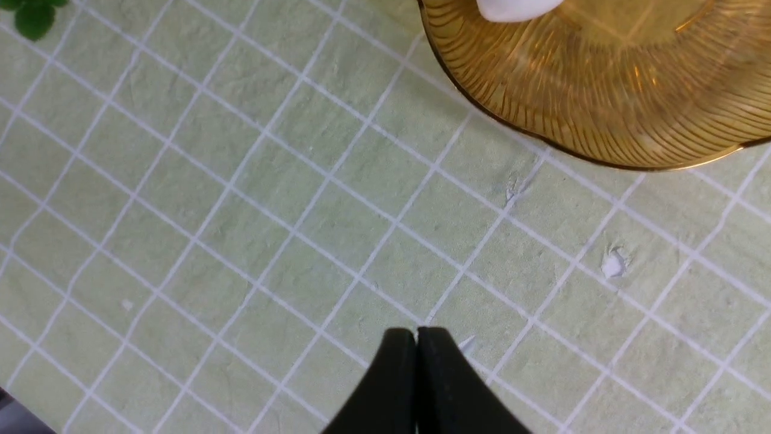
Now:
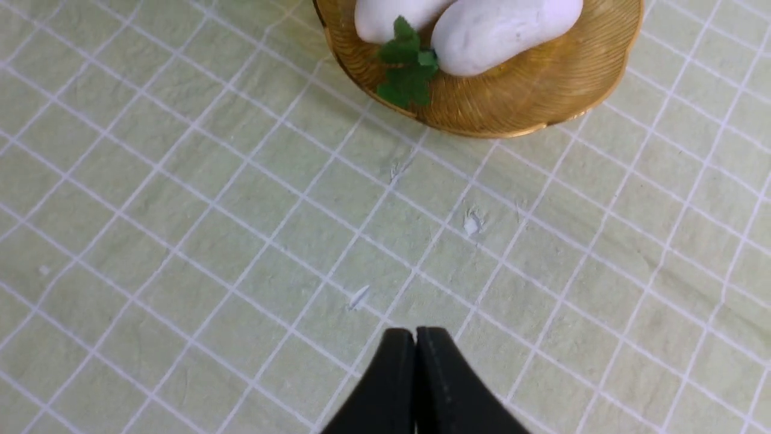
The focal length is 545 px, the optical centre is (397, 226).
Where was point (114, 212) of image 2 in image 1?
[190, 239]
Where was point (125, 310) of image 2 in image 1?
[211, 351]
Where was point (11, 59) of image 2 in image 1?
[58, 52]
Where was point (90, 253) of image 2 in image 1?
[169, 285]
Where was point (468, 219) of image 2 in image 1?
[609, 258]
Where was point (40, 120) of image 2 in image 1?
[99, 126]
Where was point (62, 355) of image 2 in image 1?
[158, 394]
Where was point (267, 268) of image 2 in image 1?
[356, 310]
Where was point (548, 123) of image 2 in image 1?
[744, 144]
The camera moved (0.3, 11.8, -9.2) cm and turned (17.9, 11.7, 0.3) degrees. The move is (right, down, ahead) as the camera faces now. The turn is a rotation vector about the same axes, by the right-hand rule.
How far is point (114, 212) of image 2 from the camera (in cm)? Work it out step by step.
In image 1: (190, 239)
Lens distortion: small
Without the rotation = (190, 239) rotated by (-17.9, -11.7, -0.3) degrees = (31, 431)
Disparity in y = 431 − 212 = 219 px
Pixels from centre = 431 − 226 = 205 px
Depth = (focal length × move down − pixels from centre × move ahead) / disparity = (545 × 11.8 − 205 × (-9.2)) / 219 = (6431 − (-1886)) / 219 = 8317 / 219 = 38.0 cm
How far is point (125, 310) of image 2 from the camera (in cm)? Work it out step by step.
In image 1: (211, 351)
Lens distortion: small
Without the rotation = (211, 351) rotated by (-17.9, -11.7, -0.3) degrees = (36, 580)
Disparity in y = 580 − 310 = 270 px
Pixels from centre = 580 − 226 = 354 px
Depth = (focal length × move down − pixels from centre × move ahead) / disparity = (545 × 11.8 − 354 × (-9.2)) / 270 = (6431 − (-3256.8)) / 270 = 9687.8 / 270 = 35.9 cm
